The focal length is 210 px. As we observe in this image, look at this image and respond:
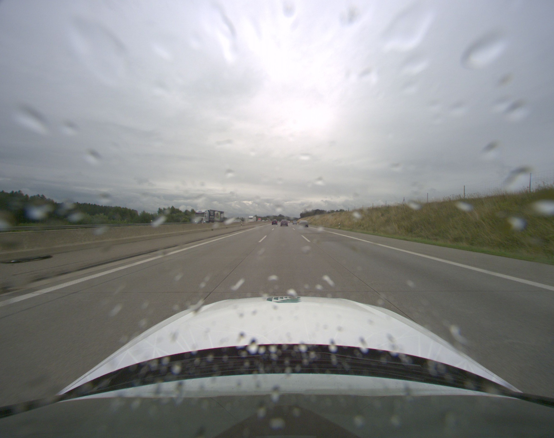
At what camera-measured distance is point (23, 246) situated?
23.1ft

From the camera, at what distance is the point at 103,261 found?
787 centimetres

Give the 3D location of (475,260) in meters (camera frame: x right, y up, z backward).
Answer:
(6.93, -1.51, -7.39)

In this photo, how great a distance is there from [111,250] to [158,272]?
17.6 feet

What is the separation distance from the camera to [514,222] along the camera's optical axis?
1238 cm

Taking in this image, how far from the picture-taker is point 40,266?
21.2 feet

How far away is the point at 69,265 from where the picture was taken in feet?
22.6

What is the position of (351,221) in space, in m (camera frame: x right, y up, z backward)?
(13.93, -0.75, -40.99)

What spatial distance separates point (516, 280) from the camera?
502 centimetres

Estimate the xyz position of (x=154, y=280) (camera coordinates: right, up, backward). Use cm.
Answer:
(-318, -157, -523)

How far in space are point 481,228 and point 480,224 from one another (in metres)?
0.56

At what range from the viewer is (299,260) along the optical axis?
25.2 ft

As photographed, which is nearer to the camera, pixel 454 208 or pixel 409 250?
pixel 409 250

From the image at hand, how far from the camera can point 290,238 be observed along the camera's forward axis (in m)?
16.9

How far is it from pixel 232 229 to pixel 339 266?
25708 millimetres

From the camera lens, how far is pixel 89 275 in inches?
233

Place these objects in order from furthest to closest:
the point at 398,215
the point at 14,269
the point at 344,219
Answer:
the point at 344,219, the point at 398,215, the point at 14,269

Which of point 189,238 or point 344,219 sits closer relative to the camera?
point 189,238

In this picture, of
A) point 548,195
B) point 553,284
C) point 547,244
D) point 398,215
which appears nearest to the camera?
point 553,284

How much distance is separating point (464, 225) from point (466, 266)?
11962mm

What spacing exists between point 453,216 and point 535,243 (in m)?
7.76

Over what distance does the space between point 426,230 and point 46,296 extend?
22.9 m

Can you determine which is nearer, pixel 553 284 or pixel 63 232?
pixel 553 284
